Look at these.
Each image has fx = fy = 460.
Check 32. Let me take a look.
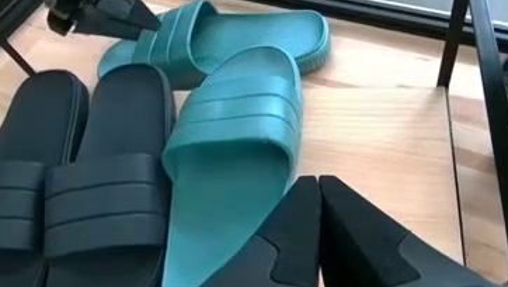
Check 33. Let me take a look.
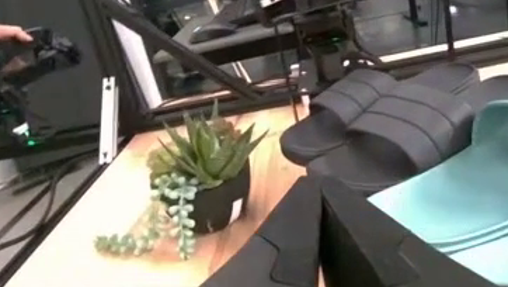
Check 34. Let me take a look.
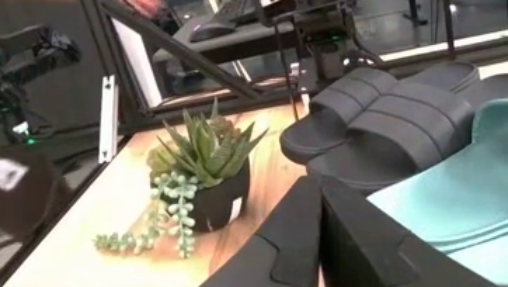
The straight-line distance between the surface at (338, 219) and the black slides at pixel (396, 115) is 30.4 cm.
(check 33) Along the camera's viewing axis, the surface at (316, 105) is 47.8 cm out.
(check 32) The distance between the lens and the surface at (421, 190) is 35.2 cm.
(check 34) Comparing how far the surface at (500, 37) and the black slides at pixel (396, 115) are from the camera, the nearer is the black slides at pixel (396, 115).
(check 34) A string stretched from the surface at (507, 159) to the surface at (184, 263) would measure 28.6 cm.
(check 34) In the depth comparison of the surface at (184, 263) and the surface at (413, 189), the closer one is the surface at (413, 189).
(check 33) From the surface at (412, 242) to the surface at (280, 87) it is 75.5 cm.
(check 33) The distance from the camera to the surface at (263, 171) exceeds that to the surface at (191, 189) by 13.0 cm.
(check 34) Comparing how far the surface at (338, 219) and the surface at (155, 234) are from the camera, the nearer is the surface at (338, 219).
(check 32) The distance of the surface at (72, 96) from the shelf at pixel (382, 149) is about 29.0 cm.
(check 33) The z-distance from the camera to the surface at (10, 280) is 47.9 cm.
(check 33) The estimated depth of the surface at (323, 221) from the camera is 8.6 cm.
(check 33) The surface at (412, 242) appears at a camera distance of 7.1 cm.
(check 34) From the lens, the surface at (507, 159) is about 32.0 cm away.
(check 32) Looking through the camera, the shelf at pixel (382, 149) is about 37.7 cm away.
